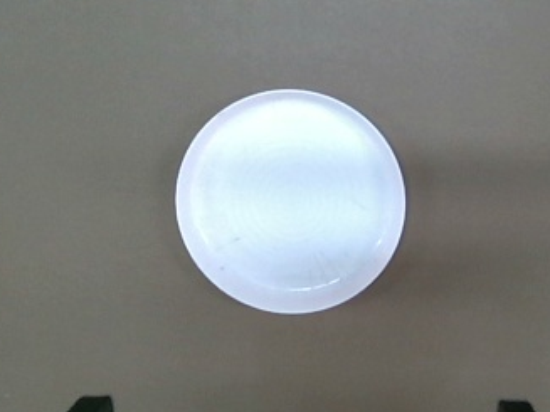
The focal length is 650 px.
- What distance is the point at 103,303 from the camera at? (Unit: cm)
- 58.8 cm.
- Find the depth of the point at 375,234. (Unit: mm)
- 537 mm.
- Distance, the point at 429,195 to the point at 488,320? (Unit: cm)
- 12.1 cm.
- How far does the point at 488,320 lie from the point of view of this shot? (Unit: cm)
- 54.6 cm.
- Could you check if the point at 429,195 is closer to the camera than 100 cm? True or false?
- True.
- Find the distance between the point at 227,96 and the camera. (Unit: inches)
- 21.0 in.
